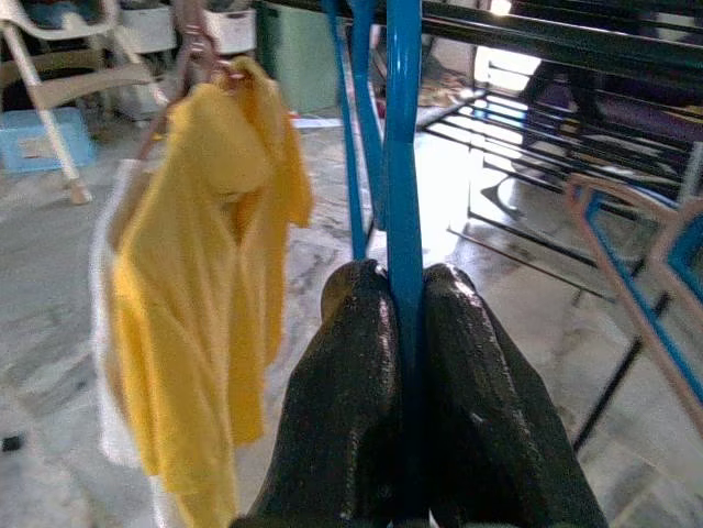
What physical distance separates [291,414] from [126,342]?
0.30 meters

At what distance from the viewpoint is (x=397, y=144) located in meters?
0.09

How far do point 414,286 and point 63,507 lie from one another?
1010 millimetres

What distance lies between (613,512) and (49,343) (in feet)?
4.14

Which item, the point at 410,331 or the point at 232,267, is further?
the point at 232,267

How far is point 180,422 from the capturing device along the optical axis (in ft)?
1.14

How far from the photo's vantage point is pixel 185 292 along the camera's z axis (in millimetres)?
356

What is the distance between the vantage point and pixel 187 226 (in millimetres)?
352

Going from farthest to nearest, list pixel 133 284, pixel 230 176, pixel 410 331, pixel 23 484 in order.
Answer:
pixel 23 484, pixel 230 176, pixel 133 284, pixel 410 331

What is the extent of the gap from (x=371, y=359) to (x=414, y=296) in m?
0.02

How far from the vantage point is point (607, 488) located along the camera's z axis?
0.89 m

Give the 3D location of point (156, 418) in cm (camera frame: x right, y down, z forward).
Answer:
(-14.7, 12.1, 33.8)

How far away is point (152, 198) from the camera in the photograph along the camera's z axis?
0.32m

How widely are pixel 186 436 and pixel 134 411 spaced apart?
4.4 centimetres

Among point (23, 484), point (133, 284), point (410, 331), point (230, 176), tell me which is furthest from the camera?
point (23, 484)

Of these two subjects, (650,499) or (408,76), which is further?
(650,499)

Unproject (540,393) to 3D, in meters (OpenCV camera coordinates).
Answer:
(0.027, 0.019, 0.063)

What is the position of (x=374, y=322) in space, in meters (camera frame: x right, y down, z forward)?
(0.004, 0.010, 0.071)

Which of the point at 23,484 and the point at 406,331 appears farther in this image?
the point at 23,484

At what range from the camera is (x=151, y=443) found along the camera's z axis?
1.144 ft

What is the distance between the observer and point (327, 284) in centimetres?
9.4

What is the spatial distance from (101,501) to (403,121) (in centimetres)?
99.1

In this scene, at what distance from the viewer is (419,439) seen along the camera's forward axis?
70mm
